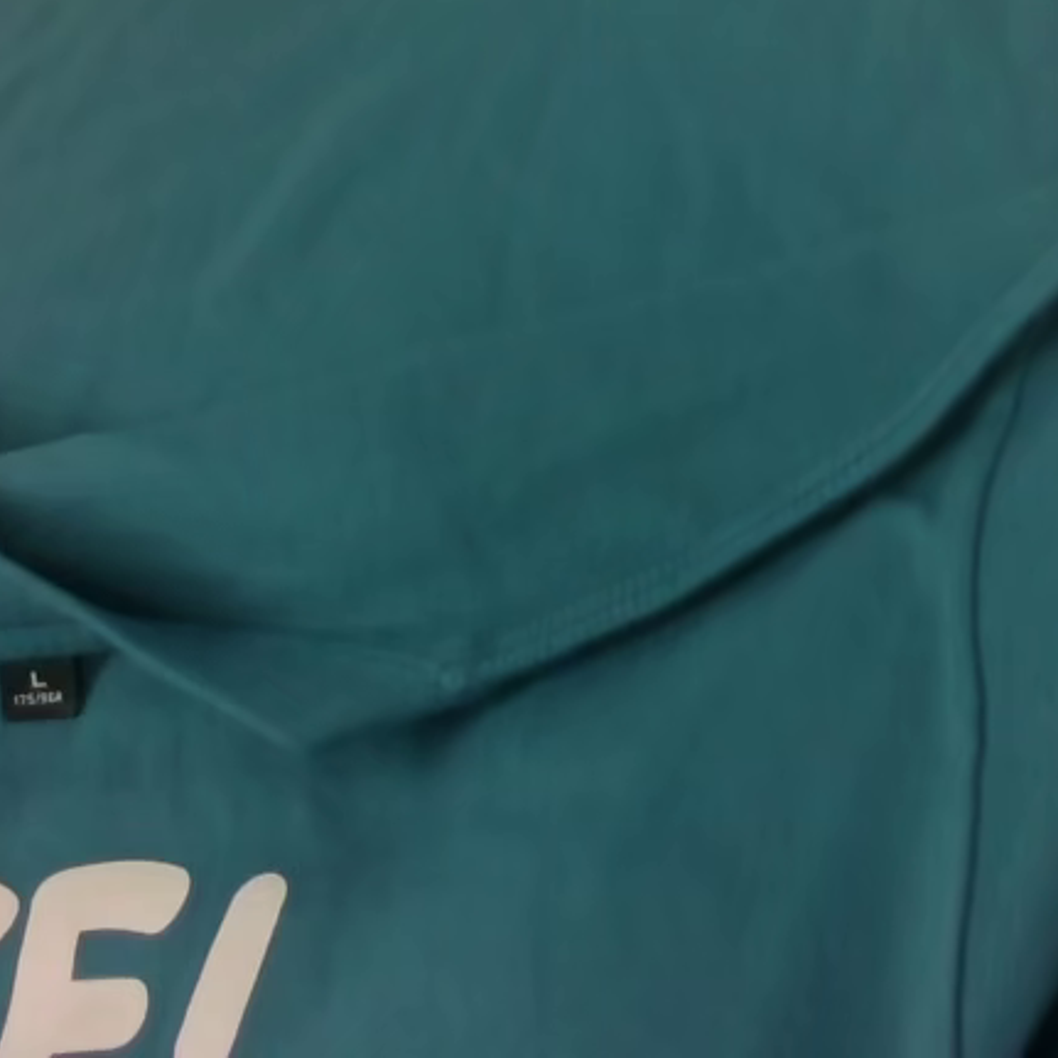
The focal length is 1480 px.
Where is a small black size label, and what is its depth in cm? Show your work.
Location: (47, 686)
Endpoints: (42, 659), (42, 720)
Size in the image = 720 − 659 = 61 px
Physical size ≈ 1.3 cm
Depth = focal length × physical size / size in the image = 1480 × 1.3 / 61 = 31.5 cm
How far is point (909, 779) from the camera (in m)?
0.229
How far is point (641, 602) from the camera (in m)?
0.265
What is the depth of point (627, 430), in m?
0.288
